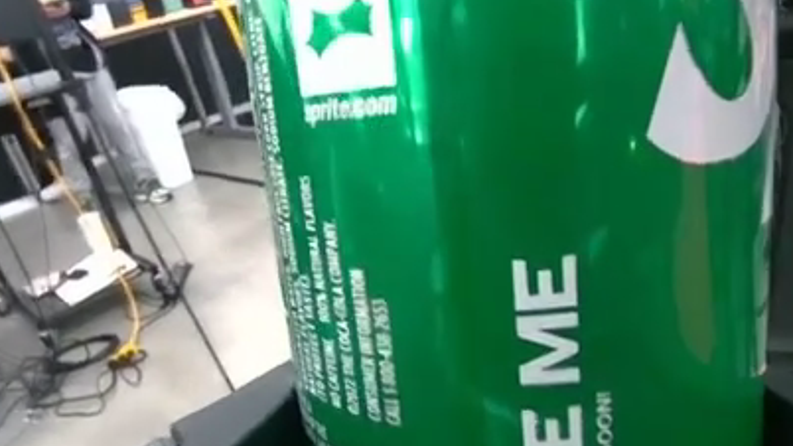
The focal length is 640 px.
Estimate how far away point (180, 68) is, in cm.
463.6
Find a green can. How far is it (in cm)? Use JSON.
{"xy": [527, 259], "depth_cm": 6.5}
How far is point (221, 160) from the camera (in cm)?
484.3
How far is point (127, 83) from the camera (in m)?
4.319
